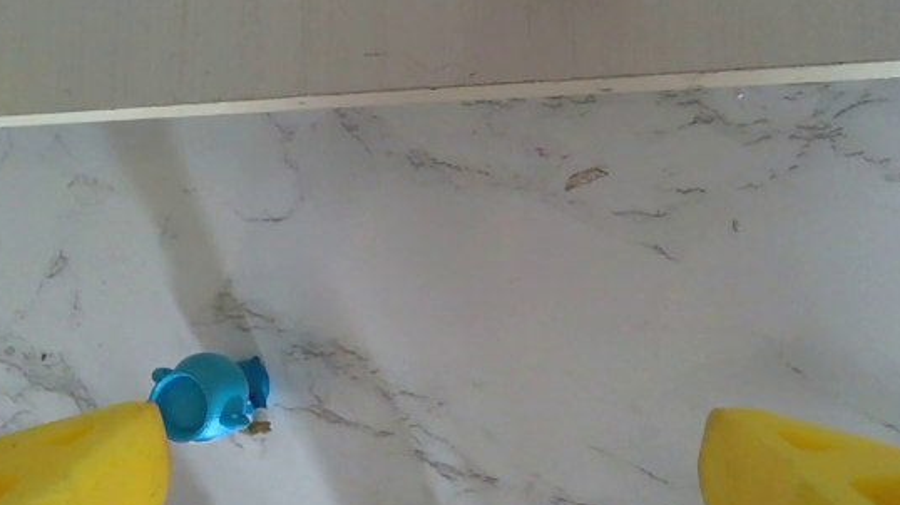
- Viewing the camera frame correctly, on which side of the gripper is the blue toy, right or left?
- left
- Seen from the camera, to align the gripper with the blue toy, should I move the blue toy left or right?
- right
